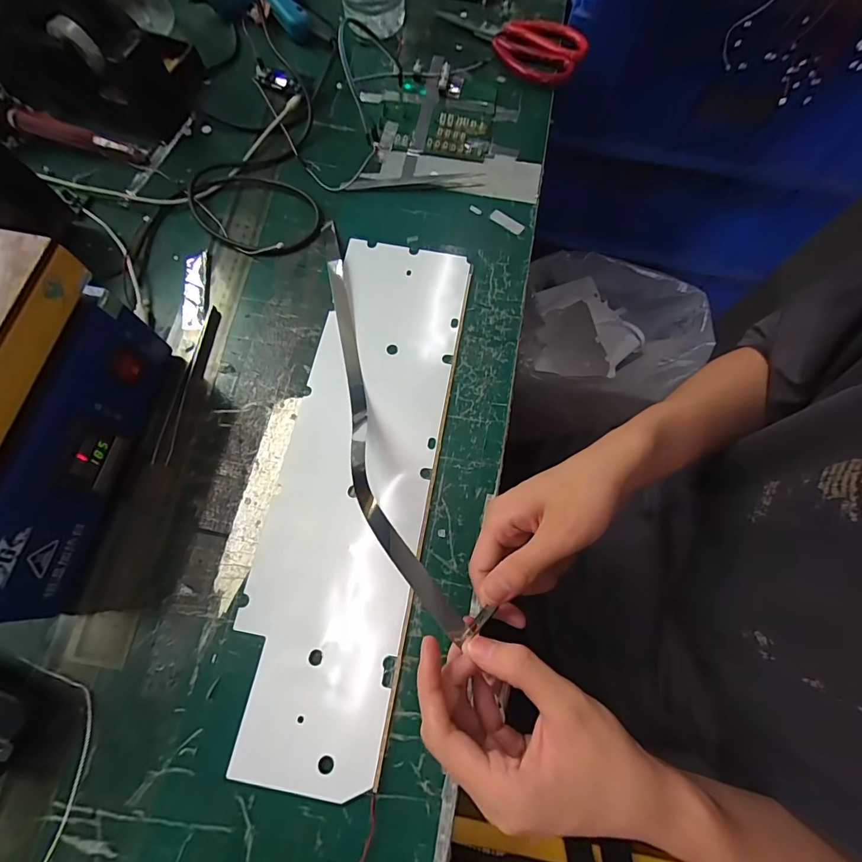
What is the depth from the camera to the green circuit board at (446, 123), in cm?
46.2
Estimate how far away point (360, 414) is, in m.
0.31
